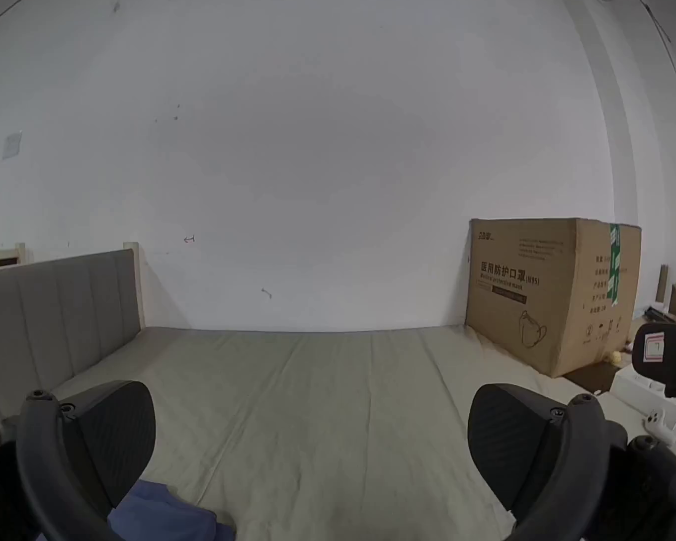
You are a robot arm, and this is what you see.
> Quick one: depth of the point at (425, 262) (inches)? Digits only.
48.0
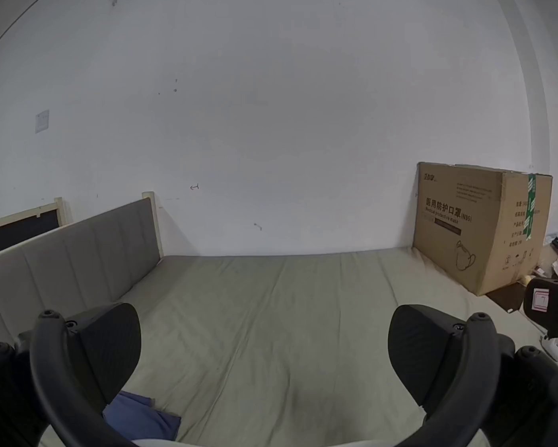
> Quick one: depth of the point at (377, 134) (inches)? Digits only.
41.8
